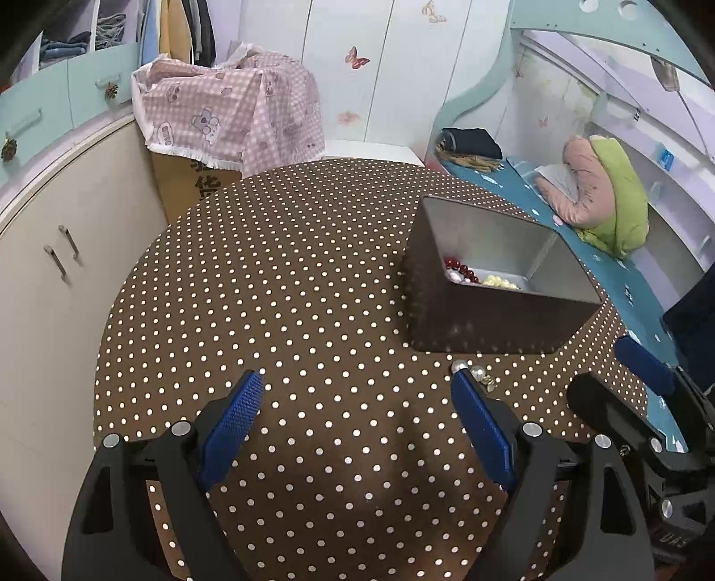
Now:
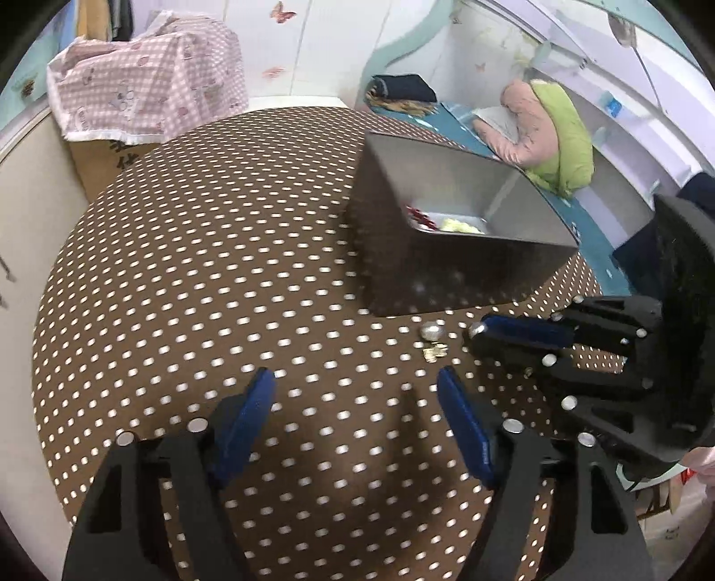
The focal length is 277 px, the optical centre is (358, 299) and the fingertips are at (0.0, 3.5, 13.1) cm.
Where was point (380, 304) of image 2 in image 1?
[420, 340]
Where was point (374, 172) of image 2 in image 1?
[426, 230]
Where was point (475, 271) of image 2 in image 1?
[506, 321]
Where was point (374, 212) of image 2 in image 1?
[423, 264]
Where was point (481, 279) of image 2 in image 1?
[512, 330]
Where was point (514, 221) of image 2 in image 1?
[550, 280]
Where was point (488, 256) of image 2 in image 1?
[518, 309]
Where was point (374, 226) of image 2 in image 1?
[422, 276]
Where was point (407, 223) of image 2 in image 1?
[445, 275]
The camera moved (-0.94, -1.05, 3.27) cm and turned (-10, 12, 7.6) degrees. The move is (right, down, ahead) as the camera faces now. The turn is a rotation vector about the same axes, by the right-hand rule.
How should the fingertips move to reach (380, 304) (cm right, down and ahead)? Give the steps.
Same point in image 1: (420, 340)
Lens distortion: small
With the camera's turn undone = (420, 340) rotated by (10, -12, -7.6) degrees = (362, 286)
Shift in x = 362 - 380 = -18 px
Pixels from centre = 362 - 358 = 4 px
Depth = (focal length * move right - pixels from centre * move ahead) / shift = (277 * (-0.94) - 4 * 3.27) / (-18) = (-260.38 - 13.08) / (-18) = -273.46 / (-18) = 15.2 cm
Right of the camera = (x - centre x) * depth / focal length = (380 - 358) * 15.2 / 277 = 1.2 cm
Down from the camera = (y - centre y) * depth / focal length = (304 - 299) * 15.2 / 277 = 0.3 cm
Offset = (right, down, depth) - fingertips = (1.2, 0.3, 15.2) - (0.0, 3.5, 13.1) = (1.2, -3.2, 2.1) cm
Would closing now pinch that exact spot? no
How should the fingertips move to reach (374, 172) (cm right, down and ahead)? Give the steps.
Same point in image 1: (426, 230)
Lens distortion: small
With the camera's turn undone = (426, 230) rotated by (10, -12, -7.6) degrees = (356, 173)
Shift in x = 356 - 374 = -18 px
Pixels from centre = 356 - 358 = -2 px
Depth = (focal length * move right - pixels from centre * move ahead) / shift = (277 * (-0.94) - (-2) * 3.27) / (-18) = (-260.38 - (-6.54)) / (-18) = -253.84 / (-18) = 14.1 cm
Right of the camera: about 0.8 cm
Down from the camera: about -7.0 cm
Offset = (right, down, depth) - fingertips = (0.8, -7.0, 14.1) - (0.0, 3.5, 13.1) = (0.8, -10.5, 1.0) cm
Would closing now pinch that exact spot? no
